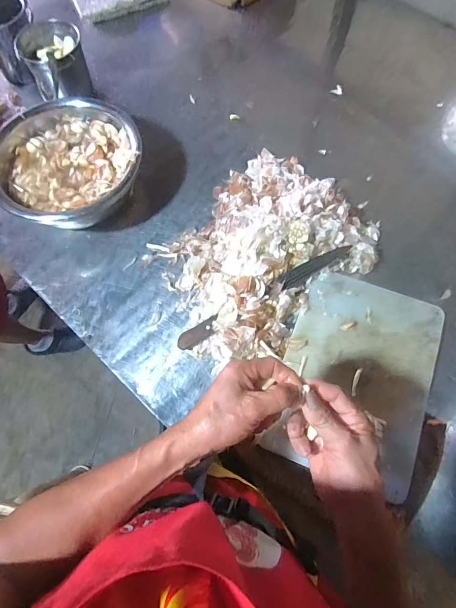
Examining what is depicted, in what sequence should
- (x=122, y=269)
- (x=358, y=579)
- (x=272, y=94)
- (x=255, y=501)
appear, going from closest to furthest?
(x=358, y=579), (x=255, y=501), (x=122, y=269), (x=272, y=94)

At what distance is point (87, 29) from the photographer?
974 millimetres

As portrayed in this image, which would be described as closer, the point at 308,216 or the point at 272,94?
the point at 308,216

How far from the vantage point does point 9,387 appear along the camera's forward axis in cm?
134.4

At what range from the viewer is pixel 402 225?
0.76 m

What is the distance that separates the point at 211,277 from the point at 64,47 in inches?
25.54

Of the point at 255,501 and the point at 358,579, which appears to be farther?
the point at 255,501

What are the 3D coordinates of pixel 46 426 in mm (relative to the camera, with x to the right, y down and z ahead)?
(-681, 462, 1316)

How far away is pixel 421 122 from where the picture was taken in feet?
2.77

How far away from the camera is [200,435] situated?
13.85 inches

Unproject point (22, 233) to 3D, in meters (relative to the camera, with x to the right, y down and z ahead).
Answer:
(-0.415, -0.141, 0.723)

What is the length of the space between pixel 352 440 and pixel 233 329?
0.28m

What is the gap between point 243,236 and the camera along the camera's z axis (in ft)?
2.13

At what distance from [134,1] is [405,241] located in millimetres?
964

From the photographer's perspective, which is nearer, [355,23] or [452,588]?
[452,588]

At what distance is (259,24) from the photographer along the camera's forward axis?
3.422 ft

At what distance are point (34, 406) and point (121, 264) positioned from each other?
95.3 cm

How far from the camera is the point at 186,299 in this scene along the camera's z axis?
67.6 cm

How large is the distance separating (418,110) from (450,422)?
0.69 meters

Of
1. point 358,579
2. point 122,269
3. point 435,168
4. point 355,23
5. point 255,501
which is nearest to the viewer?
point 358,579

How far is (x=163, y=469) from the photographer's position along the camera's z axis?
352mm

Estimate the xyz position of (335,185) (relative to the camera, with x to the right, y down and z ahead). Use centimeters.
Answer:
(22.8, -25.0, 78.7)

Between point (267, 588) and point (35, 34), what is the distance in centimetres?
104.3
